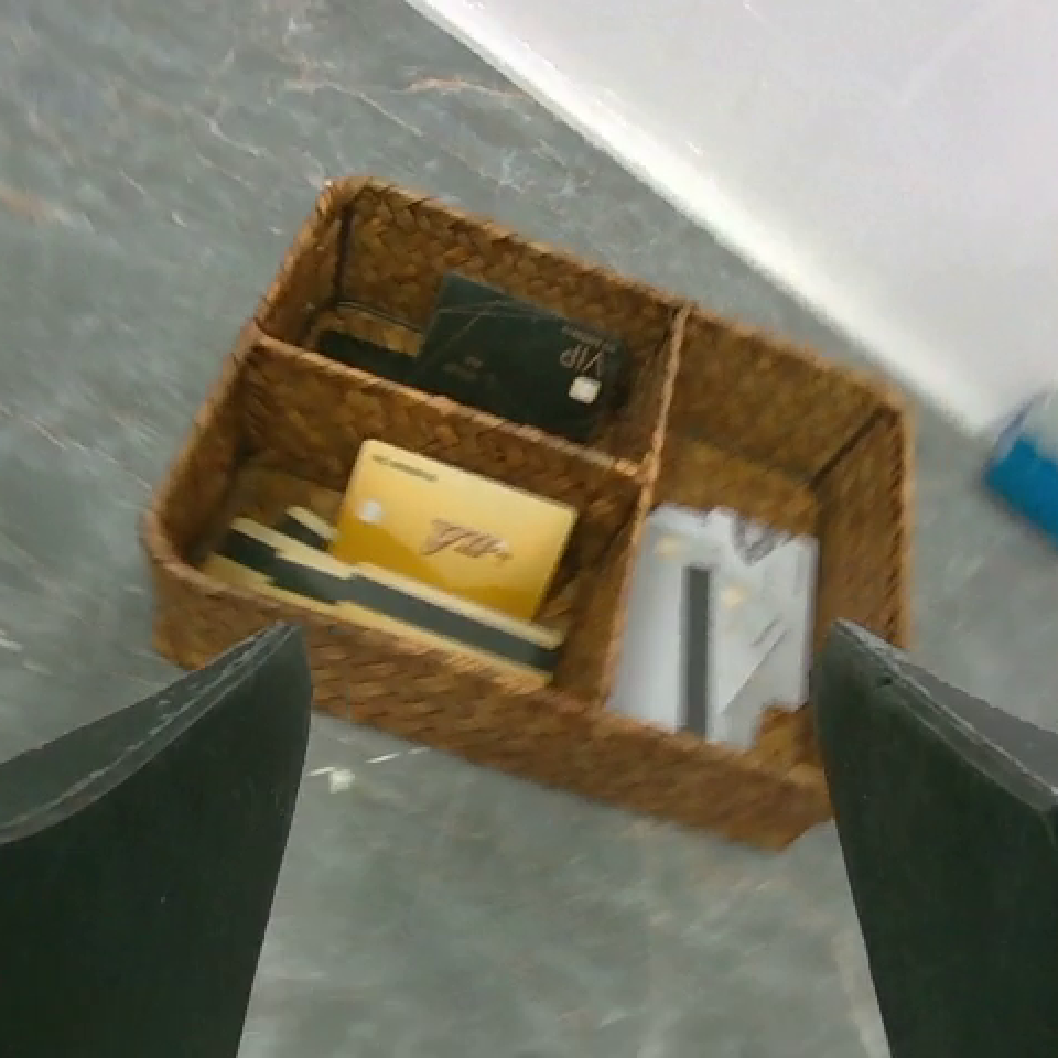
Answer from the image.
(1) Would the tan credit card at [435, 523] make it through a 30 millimetres-wide passage? (Y/N)
Solution: N.
(2) Camera-wise, the tan credit card at [435, 523] or the basket at [752, 430], which is closer?
Solution: The tan credit card, it seems.
(3) How long is the tan credit card at [435, 523], measured along its longest visible side?
Solution: 87 millimetres end to end.
